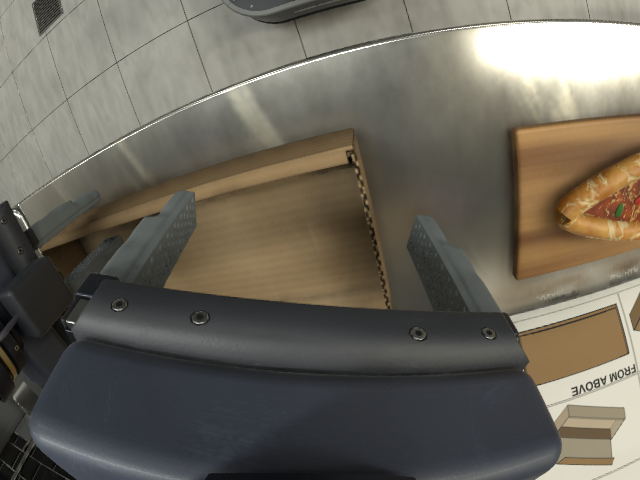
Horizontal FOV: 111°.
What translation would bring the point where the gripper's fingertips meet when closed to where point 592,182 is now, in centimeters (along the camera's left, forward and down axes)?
(-20.4, 1.5, -3.1)

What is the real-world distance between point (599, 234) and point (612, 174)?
0.048 meters

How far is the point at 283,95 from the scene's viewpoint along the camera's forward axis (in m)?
0.205

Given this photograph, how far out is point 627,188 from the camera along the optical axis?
0.174 meters

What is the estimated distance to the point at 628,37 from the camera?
0.445 ft

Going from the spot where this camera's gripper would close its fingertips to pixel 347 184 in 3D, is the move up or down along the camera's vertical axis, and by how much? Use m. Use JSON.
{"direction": "up", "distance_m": 0.029}

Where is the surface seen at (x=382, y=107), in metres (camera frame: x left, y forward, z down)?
(-0.041, 0.202, -0.087)

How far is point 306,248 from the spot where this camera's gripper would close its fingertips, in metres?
0.100

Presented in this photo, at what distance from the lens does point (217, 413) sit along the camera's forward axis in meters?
0.049

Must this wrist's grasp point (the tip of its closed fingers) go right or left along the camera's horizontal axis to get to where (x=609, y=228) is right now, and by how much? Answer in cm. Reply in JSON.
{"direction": "right", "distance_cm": 23.3}

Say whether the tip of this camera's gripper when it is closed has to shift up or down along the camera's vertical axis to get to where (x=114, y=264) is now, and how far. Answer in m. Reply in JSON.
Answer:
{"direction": "down", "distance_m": 0.019}

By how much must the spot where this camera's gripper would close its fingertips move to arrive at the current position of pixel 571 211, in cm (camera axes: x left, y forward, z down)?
(-18.6, 2.3, -1.0)

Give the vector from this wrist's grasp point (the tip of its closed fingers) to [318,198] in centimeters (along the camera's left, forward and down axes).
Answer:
(-0.6, 7.5, -2.0)

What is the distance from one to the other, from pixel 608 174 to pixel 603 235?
0.049 m

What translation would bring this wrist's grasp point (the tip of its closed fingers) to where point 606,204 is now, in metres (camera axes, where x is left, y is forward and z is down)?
(-0.227, 0.020, -0.017)

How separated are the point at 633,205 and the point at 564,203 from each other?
78 millimetres

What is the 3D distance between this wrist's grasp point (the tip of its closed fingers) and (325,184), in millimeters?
75

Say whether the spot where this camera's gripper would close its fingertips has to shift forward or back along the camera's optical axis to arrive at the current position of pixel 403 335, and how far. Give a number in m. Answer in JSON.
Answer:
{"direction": "back", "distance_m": 0.091}

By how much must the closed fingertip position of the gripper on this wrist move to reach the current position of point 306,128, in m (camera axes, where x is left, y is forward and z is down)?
(0.002, 0.052, -0.066)

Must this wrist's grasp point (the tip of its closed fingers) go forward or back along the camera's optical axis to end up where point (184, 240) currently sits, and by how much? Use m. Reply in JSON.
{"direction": "back", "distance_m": 0.021}
